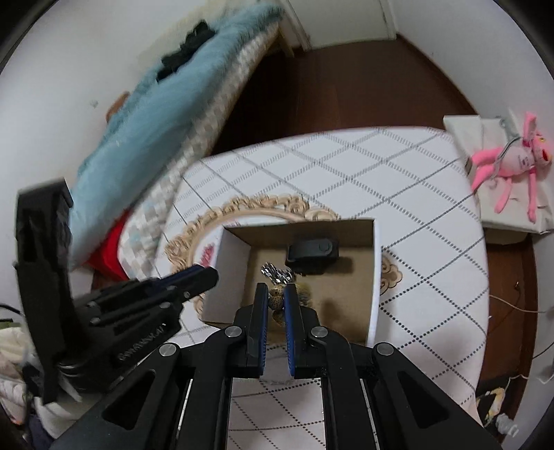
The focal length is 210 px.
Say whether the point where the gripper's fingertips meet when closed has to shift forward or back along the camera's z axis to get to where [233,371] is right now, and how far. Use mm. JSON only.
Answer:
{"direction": "back", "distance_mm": 67}

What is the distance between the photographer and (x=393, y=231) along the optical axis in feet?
0.771

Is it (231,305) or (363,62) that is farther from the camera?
(363,62)

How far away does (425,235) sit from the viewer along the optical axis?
21.4 centimetres

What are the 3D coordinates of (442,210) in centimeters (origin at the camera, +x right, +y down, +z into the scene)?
(21.5, -3.2, 21.3)

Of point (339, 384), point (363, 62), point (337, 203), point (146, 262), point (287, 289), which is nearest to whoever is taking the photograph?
point (339, 384)

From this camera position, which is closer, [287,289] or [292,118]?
[287,289]

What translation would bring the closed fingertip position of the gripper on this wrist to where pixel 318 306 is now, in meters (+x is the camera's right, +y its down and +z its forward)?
(0.050, 0.048, 0.110)

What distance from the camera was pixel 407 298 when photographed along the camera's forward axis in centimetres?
19.9

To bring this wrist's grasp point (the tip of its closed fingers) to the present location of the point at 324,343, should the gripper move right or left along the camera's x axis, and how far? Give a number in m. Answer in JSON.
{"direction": "right", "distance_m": 0.017}

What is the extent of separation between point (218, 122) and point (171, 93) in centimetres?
19.0

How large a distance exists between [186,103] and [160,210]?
317mm

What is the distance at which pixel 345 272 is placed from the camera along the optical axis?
0.792 feet

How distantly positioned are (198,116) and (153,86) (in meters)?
1.094

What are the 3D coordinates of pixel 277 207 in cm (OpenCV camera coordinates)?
(0.3, -4.2, 32.1)

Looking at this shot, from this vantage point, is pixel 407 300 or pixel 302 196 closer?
pixel 407 300

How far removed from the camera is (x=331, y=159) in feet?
1.028

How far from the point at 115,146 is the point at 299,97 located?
1127 millimetres

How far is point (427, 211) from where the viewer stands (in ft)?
0.727

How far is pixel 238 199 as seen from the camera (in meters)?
0.363

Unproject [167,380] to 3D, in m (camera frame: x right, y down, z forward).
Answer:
(-0.032, 0.043, 0.047)

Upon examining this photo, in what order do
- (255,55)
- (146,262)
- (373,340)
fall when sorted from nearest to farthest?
1. (373,340)
2. (146,262)
3. (255,55)

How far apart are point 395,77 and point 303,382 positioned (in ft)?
5.004

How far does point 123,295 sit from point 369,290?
24.8cm

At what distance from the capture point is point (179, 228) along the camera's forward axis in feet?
1.328

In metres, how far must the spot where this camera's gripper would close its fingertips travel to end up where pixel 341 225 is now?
0.109

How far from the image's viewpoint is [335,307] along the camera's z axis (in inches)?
9.08
